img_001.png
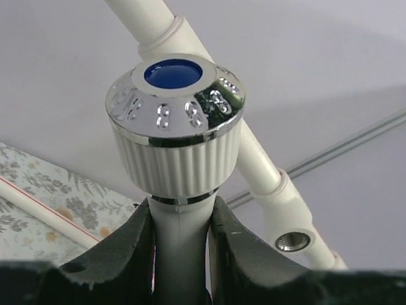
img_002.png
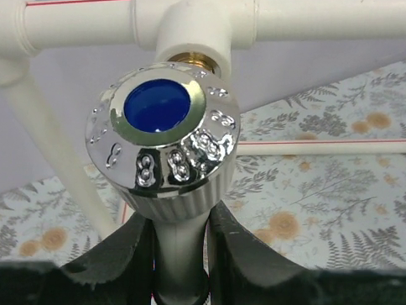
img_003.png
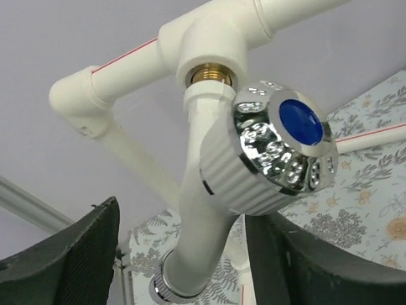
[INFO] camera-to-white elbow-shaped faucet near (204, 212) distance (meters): 0.12
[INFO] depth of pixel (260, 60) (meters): 0.52
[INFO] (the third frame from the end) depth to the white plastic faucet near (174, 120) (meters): 0.08
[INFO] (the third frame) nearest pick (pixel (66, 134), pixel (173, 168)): pixel (66, 134)
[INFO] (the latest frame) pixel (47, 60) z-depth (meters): 0.44
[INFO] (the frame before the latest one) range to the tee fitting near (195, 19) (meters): 0.15
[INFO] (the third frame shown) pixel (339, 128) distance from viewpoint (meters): 0.58
